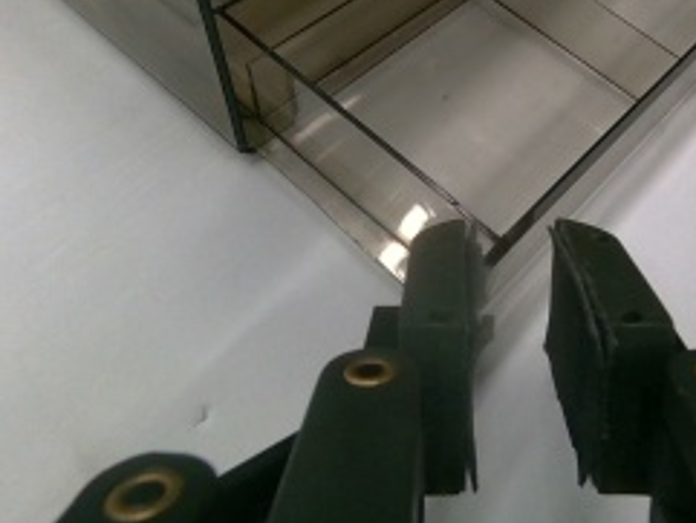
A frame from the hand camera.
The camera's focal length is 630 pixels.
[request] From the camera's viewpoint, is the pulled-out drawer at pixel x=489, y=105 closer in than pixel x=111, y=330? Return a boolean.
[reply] False
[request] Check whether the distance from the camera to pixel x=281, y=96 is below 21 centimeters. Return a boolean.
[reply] True
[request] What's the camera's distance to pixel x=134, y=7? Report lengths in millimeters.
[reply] 132 millimeters
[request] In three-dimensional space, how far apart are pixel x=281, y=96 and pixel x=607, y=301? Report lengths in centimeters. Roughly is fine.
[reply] 8 centimeters
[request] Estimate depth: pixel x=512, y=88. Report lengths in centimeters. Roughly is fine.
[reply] 15 centimeters
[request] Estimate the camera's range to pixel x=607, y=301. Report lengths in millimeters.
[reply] 73 millimeters
